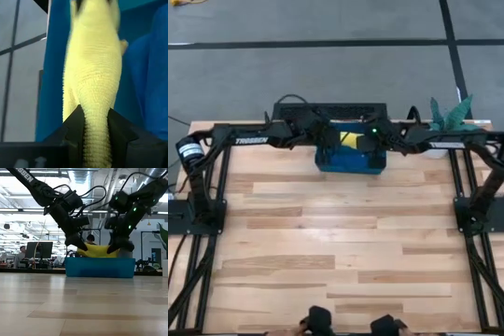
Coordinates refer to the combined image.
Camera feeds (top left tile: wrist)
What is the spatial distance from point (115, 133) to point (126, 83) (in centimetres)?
13.7

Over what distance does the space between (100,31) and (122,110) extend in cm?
11.6

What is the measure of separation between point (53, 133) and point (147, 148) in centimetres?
3.7

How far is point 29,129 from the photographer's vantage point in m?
1.362

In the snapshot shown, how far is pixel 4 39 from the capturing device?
6.401ft

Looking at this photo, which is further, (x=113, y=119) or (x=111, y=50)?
(x=111, y=50)

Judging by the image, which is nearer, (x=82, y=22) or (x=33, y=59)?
(x=82, y=22)

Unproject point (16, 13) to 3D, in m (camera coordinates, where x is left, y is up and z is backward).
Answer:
(0.888, 0.929, -1.946)

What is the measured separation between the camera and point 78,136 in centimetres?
6.2

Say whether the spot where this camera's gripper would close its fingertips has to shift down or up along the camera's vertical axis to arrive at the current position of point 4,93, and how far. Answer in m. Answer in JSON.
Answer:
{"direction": "down", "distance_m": 0.095}

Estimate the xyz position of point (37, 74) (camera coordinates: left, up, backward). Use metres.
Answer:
(0.459, 0.099, -1.472)

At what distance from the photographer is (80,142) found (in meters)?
0.061

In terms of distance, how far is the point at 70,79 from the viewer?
0.348ft

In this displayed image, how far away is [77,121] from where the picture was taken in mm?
77

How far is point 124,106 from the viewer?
19.5cm

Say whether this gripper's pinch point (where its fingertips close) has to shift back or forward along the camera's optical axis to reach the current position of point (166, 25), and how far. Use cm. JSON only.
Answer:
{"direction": "forward", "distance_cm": 6.4}

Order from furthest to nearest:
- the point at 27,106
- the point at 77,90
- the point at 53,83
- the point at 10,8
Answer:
the point at 10,8 → the point at 27,106 → the point at 53,83 → the point at 77,90

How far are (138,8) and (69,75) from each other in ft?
0.583

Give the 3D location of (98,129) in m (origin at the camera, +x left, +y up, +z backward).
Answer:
(-0.008, -0.025, -0.081)

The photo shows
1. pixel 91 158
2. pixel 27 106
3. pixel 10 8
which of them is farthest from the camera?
pixel 10 8

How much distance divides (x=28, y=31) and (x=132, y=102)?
1.782 metres

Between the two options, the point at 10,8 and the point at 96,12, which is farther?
the point at 10,8

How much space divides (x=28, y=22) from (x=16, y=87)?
0.785 metres

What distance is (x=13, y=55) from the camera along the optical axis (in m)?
1.755

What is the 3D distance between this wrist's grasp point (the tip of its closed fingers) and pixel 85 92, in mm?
22

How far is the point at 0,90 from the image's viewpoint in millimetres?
1733

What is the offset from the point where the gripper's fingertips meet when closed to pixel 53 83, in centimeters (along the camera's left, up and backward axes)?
(4.6, 2.1, -9.0)
